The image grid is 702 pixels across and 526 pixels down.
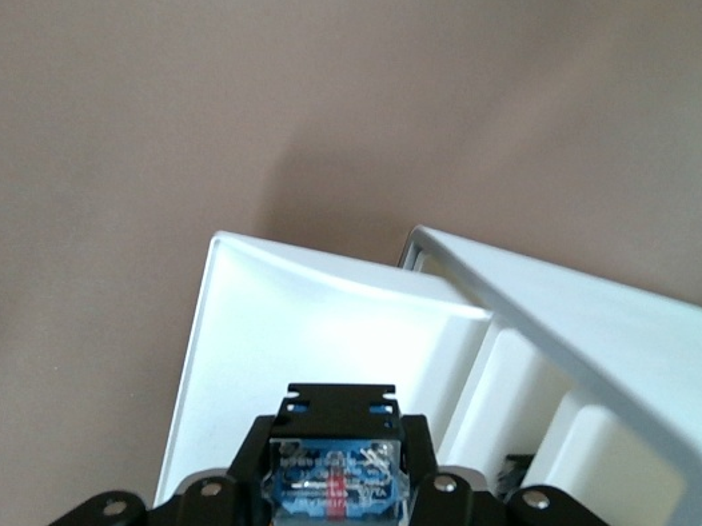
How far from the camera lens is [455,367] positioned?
0.343m

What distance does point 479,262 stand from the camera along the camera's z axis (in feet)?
1.092

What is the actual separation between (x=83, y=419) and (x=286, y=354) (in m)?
0.192

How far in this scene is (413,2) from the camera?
34.9 centimetres

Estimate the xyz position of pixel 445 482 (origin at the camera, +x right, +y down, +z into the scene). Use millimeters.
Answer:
(21, 49, 116)

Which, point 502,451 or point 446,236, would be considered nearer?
point 502,451

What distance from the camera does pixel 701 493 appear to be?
5.67 inches

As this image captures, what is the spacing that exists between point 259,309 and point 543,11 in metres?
0.294

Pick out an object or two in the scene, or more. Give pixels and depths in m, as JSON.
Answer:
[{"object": "small dark-bodied button", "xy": [334, 489], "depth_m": 0.131}]

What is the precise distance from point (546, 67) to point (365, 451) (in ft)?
1.147

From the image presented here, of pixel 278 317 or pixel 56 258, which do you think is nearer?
pixel 278 317

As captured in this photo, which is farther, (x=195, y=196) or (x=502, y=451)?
(x=195, y=196)

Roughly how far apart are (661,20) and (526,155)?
148 mm

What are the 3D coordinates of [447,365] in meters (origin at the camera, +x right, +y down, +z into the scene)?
(0.065, 0.068, 0.344)

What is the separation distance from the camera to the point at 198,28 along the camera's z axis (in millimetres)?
330

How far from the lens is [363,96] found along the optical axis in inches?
14.34

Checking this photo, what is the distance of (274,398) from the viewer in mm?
333

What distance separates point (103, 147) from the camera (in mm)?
344
